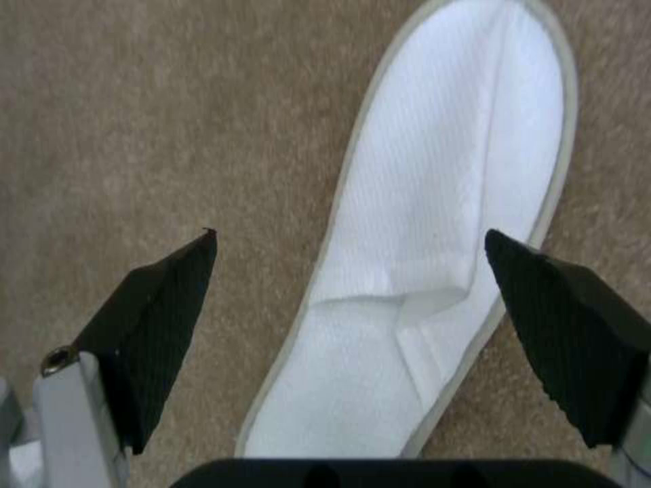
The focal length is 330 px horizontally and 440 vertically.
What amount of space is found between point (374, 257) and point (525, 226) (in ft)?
0.33

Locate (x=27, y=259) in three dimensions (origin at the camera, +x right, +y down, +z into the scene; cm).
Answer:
(-37.1, 1.6, 40.7)

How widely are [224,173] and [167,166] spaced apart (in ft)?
0.24

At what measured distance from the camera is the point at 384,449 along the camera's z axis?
0.23 meters

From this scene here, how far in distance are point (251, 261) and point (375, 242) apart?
0.404 feet

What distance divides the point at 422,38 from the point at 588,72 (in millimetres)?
112

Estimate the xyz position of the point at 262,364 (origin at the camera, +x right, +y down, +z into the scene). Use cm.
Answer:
(-5.6, 8.1, 29.0)

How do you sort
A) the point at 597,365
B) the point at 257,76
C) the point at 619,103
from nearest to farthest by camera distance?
1. the point at 597,365
2. the point at 619,103
3. the point at 257,76

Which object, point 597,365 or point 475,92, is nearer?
point 597,365

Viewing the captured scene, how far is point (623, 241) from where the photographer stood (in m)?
0.21

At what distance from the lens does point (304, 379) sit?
0.825 ft

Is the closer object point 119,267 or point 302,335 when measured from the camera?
point 302,335

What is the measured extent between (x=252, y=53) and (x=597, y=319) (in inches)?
12.33

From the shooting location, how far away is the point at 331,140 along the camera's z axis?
0.928ft

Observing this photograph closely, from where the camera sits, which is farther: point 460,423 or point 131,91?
point 131,91

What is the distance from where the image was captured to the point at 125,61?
0.37 meters

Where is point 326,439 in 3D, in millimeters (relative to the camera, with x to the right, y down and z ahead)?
(0, 110, 244)

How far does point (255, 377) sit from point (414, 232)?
169 mm

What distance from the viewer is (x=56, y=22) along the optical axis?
41.7 cm

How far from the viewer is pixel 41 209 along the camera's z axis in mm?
404

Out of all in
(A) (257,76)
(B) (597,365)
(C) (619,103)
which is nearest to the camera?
(B) (597,365)

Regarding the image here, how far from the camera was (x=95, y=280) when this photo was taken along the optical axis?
1.204ft

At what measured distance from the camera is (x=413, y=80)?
234 millimetres
